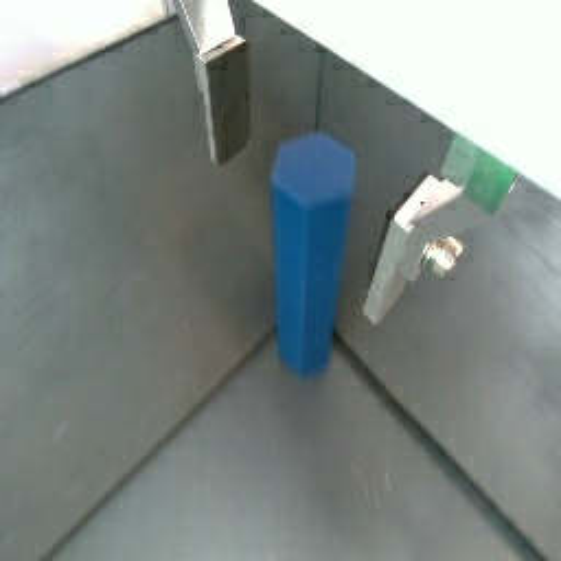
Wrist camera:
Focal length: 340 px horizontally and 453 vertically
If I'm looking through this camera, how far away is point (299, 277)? Somewhere near 8.6 inches.
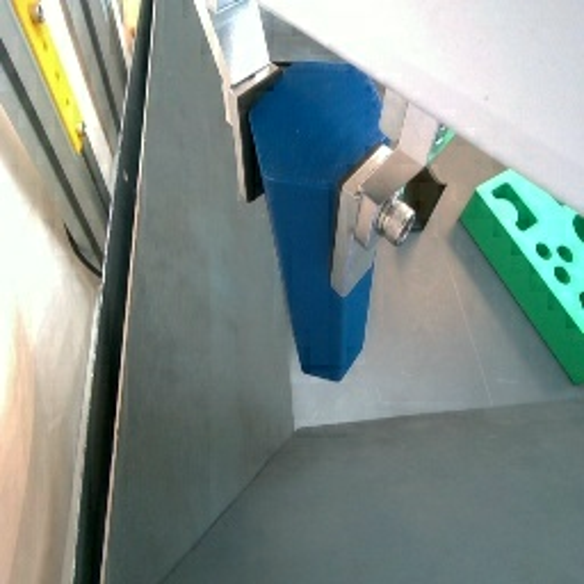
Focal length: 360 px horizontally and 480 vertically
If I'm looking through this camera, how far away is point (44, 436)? Somewhere near 13.5 inches.
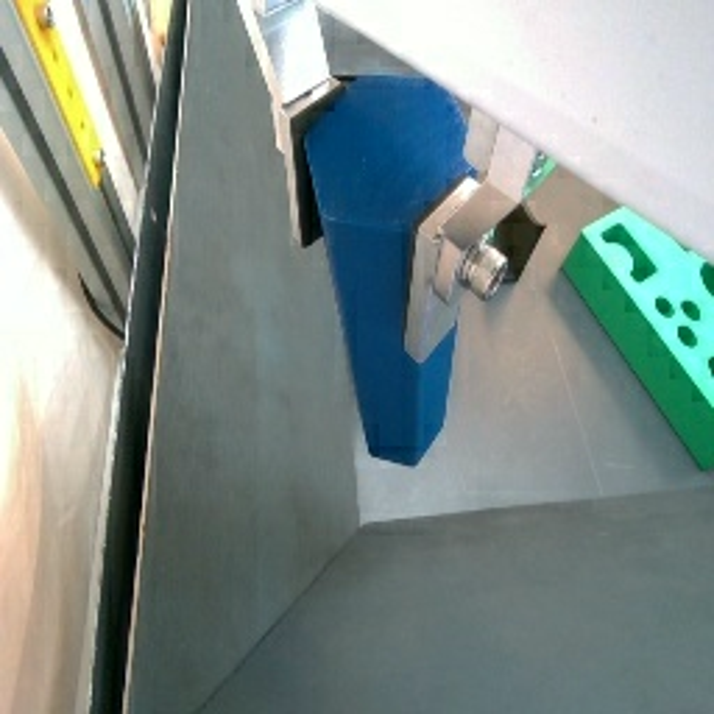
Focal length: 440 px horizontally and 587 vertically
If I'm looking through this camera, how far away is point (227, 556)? Somewhere near 10.9 inches.
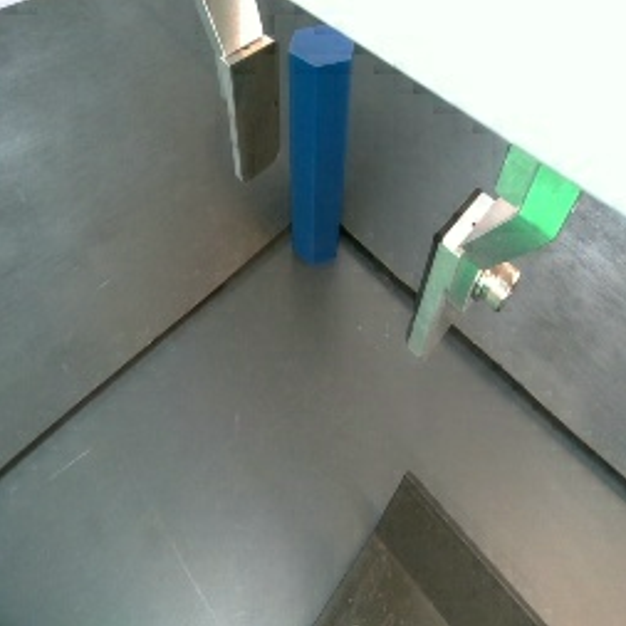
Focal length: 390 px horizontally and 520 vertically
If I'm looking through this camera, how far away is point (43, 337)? Somewhere near 11.2 inches.
